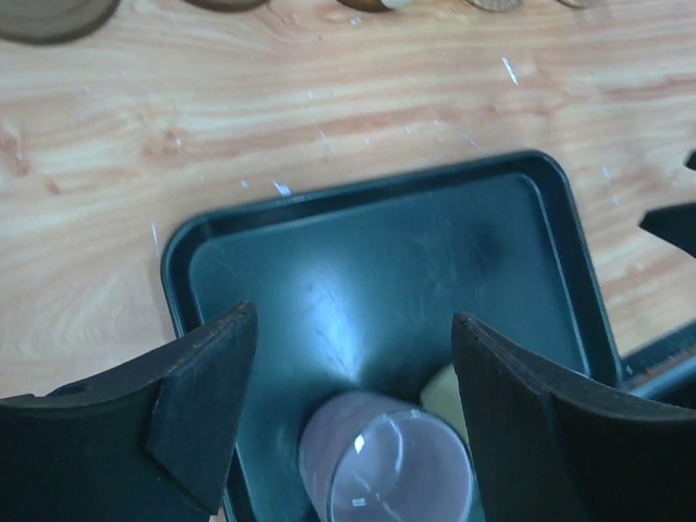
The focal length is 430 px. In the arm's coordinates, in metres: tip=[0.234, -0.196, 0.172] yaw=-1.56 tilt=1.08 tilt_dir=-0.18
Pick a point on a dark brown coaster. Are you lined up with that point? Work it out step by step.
Dark brown coaster: pixel (27, 21)
Spot straight below the gripper: (279, 326)
Gap right in the picture ≈ -0.167 m
Gap up in the picture ≈ 0.179 m
Picture right, in the arm's axes = (cos(yaw), sin(yaw)) = (cos(-1.56), sin(-1.56)) = (0.011, -1.000)
Picture up, in the arm's axes = (-sin(yaw), cos(yaw)) = (1.000, 0.011)
Move = gap right · picture right + gap up · picture up = -0.167 · (0.011, -1.000) + 0.179 · (1.000, 0.011) = (0.177, 0.169) m
Target = tip + move = (0.234, -0.196) + (0.177, 0.169) = (0.411, -0.027) m
Distance to move = √(0.177² + 0.169²) = 0.245 m
Lined up (within 0.02 m)? 0.245 ≥ 0.02, so no
